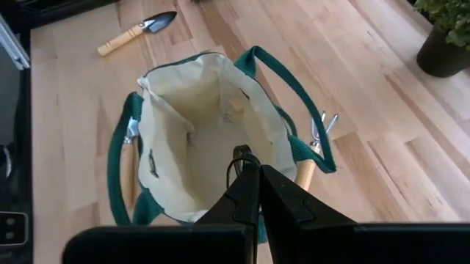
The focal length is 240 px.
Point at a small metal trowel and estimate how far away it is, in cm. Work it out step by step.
Location: (157, 22)
Edge pixels: (98, 52), (176, 13)
Apparent size = sqrt((176 - 98)^2 + (52 - 13)^2) = 87 px
True size ≈ 17.4 cm
Distance = focal length * true size / apparent size = 240 * 17.4 / 87 = 48.0 cm
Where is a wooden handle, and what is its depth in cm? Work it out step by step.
Location: (125, 37)
Edge pixels: (99, 52), (140, 28)
Apparent size = sqrt((140 - 99)^2 + (52 - 28)^2) = 48 px
True size ≈ 9.2 cm
Distance = focal length * true size / apparent size = 240 * 9.2 / 48 = 46.0 cm
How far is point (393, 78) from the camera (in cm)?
38.9
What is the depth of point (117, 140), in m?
0.24
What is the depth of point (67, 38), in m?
0.49
